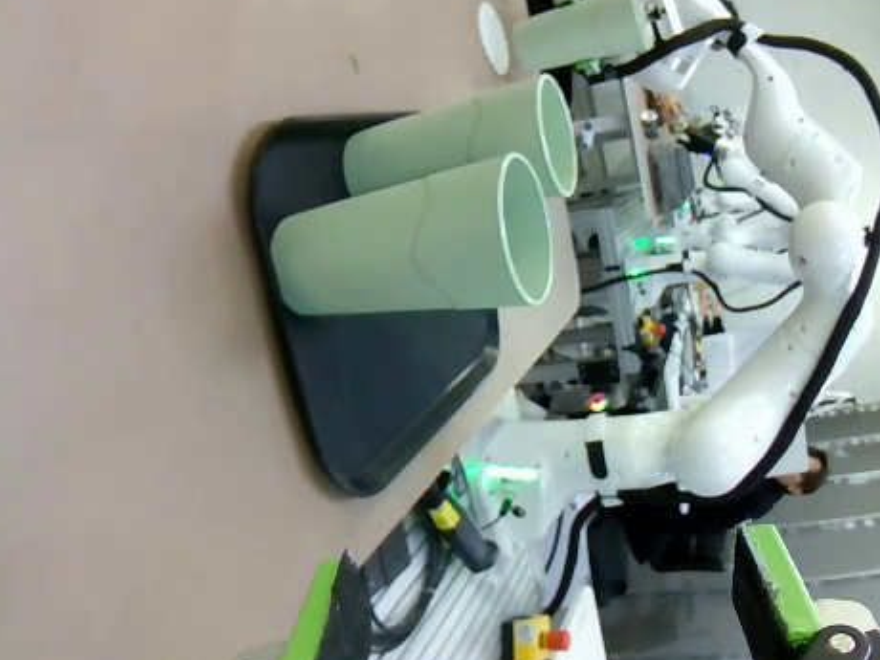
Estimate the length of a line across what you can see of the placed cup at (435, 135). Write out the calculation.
Actual span: about 16.5 cm
Edges: (352, 135), (572, 135)
Span in pixels = 572 - 352 = 220 px
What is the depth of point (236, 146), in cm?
39.3
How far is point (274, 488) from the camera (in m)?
0.39
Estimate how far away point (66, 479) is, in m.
0.26
